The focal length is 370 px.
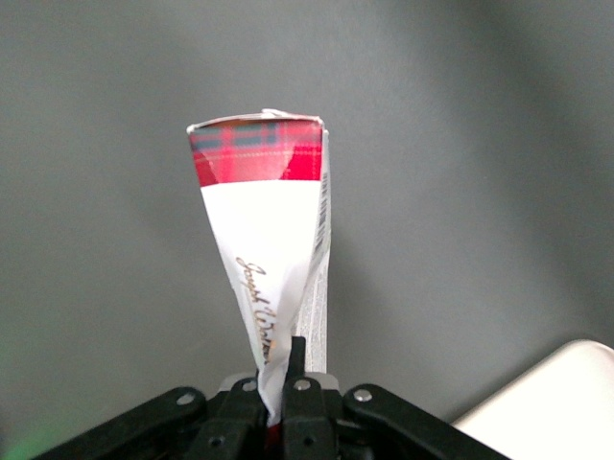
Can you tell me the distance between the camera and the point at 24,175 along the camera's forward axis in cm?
45.1

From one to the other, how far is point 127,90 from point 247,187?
38.6 cm

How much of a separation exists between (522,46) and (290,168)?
0.38 m

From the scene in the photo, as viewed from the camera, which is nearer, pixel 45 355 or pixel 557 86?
pixel 557 86

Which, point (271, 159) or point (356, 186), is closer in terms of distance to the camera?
point (271, 159)

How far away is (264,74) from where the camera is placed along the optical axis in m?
0.40

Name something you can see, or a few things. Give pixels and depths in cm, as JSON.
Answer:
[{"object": "red cookie box", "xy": [270, 249], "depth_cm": 12.0}, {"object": "tray", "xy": [551, 402], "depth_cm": 42.2}]

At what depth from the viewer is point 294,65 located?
15.65 inches

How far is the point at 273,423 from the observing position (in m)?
0.12

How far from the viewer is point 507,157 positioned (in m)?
0.39

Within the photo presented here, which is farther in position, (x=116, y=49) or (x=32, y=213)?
(x=32, y=213)

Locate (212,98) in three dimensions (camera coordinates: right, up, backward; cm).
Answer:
(-10.8, 15.2, -41.2)

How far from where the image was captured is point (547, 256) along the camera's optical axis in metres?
0.40

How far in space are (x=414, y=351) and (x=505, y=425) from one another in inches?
5.41

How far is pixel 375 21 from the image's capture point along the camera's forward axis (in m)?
0.38

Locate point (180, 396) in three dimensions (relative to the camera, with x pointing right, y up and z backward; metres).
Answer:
(-0.038, -0.047, -0.108)

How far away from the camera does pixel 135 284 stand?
18.02 inches

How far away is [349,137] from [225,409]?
1.126 ft
